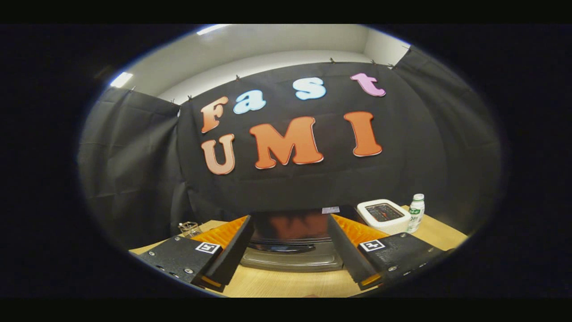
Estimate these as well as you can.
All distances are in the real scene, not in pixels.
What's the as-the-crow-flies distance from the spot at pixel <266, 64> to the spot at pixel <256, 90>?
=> About 0.510 m.
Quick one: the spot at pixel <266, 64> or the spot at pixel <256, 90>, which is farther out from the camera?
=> The spot at pixel <266, 64>.
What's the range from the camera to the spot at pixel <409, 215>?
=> About 0.292 m.
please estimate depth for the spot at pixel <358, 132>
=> About 0.717 m.
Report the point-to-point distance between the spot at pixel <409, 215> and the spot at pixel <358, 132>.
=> About 0.569 m.
